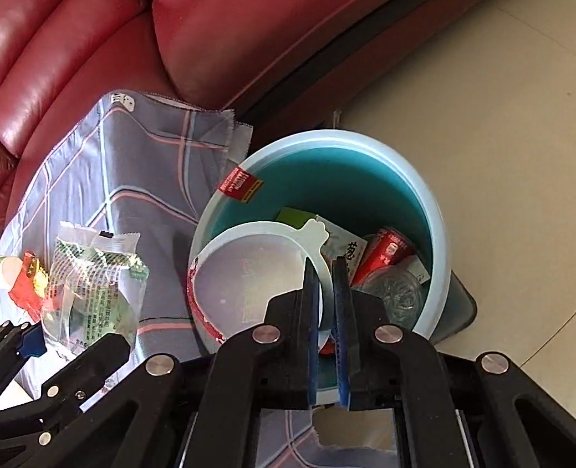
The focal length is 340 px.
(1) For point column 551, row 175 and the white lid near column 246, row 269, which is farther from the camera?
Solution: point column 551, row 175
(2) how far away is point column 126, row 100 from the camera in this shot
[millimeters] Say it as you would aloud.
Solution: four hundred forty millimetres
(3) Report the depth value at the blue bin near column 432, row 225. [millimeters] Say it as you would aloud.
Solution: two hundred twenty-seven millimetres
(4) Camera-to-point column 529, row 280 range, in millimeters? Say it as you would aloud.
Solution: five hundred eighteen millimetres
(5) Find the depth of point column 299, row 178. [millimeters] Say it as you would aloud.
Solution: three hundred forty-five millimetres
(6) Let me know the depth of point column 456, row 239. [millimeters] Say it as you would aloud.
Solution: six hundred ten millimetres
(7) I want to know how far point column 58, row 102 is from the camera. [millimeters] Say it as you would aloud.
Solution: seven hundred seventy-nine millimetres
